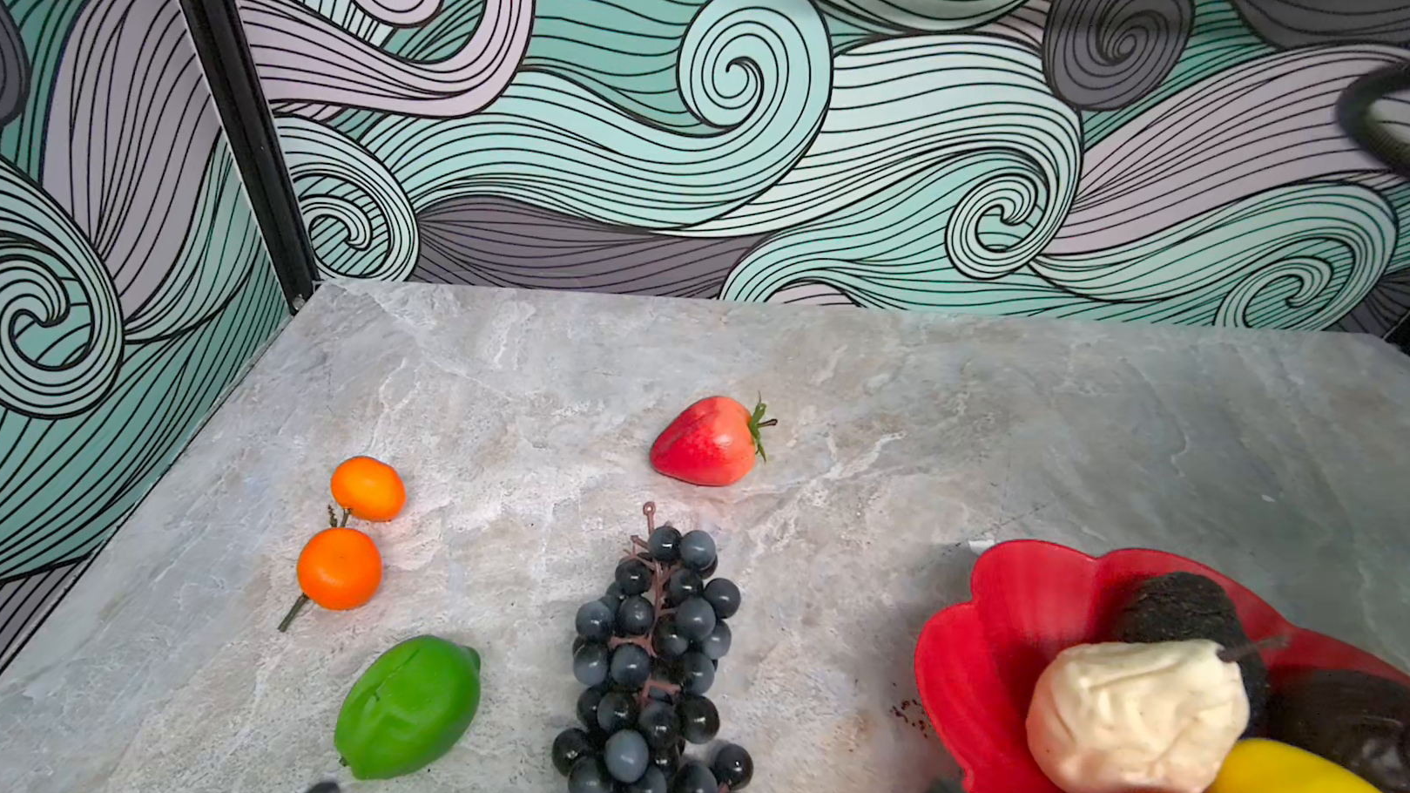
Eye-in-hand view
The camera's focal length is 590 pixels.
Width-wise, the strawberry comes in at 7 centimetres.
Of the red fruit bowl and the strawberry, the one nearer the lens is the red fruit bowl.
